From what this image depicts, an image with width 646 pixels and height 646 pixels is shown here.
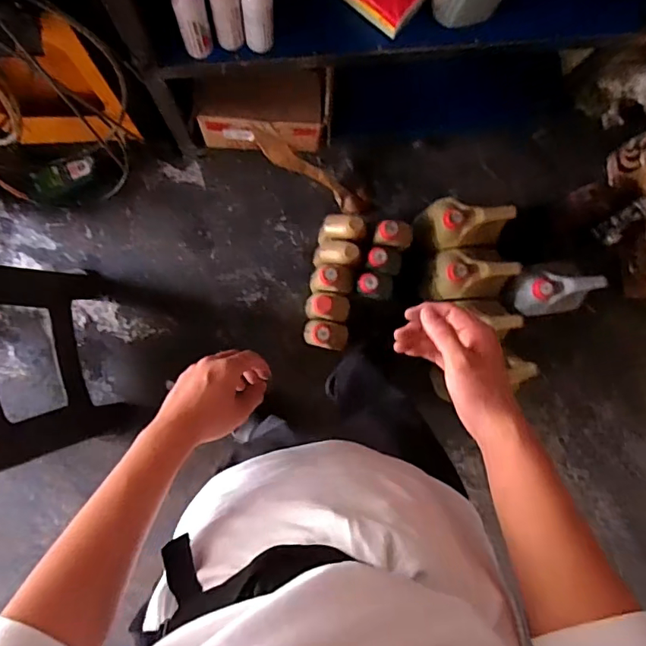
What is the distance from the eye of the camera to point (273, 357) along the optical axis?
140.0cm

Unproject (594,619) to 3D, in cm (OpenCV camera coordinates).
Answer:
(20.0, 21.9, 37.8)

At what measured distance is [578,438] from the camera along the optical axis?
58.23 inches

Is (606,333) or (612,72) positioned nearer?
(612,72)

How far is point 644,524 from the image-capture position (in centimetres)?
148.3

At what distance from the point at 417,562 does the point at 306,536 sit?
0.09m

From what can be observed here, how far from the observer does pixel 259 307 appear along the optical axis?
1410mm

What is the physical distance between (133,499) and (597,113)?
5.038ft

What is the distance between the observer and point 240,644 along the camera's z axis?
25.6 cm

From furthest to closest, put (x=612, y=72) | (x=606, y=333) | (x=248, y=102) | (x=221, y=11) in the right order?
(x=606, y=333)
(x=612, y=72)
(x=248, y=102)
(x=221, y=11)

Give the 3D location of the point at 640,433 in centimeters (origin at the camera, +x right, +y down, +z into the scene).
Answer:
(92.8, 32.6, 150.6)

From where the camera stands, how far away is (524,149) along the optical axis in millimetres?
1510

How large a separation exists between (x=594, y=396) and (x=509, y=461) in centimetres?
124.9

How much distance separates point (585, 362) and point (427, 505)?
1231 mm

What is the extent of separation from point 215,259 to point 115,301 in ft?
1.00

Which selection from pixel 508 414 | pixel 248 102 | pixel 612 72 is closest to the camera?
pixel 508 414

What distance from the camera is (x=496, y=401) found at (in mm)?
441

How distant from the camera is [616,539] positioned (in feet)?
4.86

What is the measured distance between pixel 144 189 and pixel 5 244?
41.6cm

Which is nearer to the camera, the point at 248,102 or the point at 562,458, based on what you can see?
the point at 248,102

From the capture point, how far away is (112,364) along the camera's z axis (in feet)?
4.50

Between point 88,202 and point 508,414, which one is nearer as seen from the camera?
point 508,414

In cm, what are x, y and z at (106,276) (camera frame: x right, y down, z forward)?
(-61.4, -13.1, 138.7)
